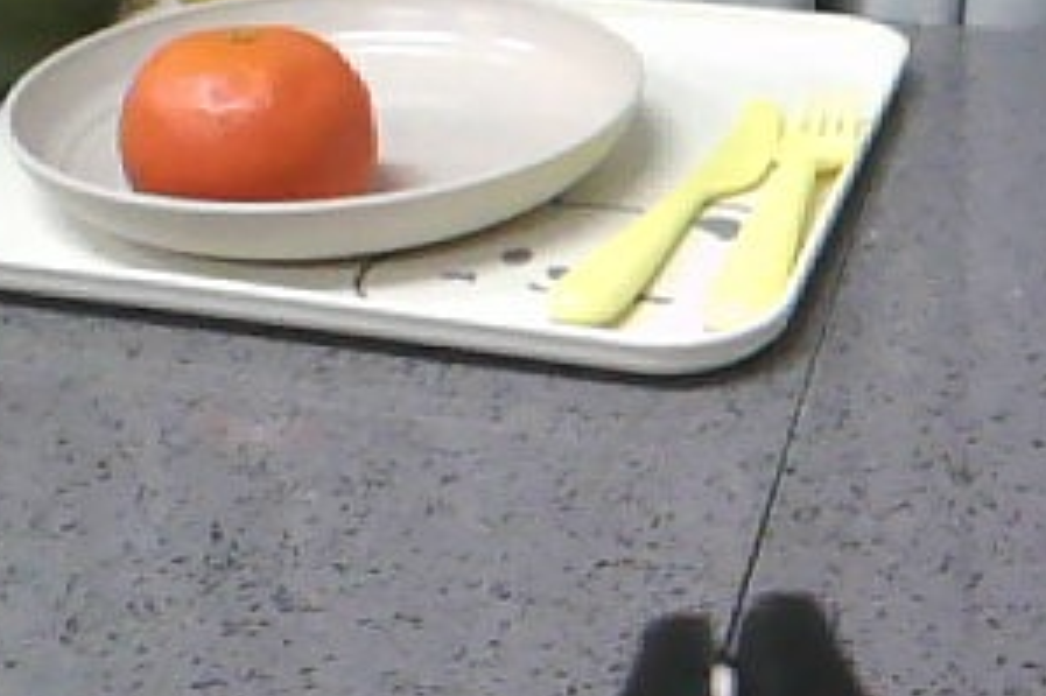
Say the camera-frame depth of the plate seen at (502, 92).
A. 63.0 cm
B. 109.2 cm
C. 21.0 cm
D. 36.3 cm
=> A
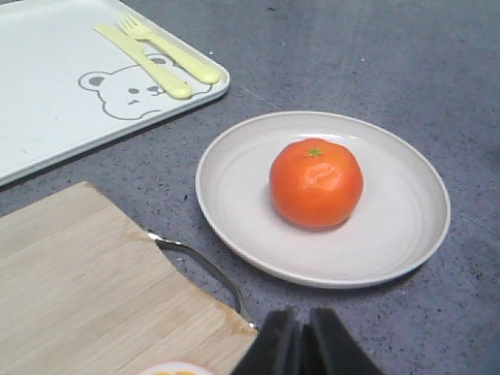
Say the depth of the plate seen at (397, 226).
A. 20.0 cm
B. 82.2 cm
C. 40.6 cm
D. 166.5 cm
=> C
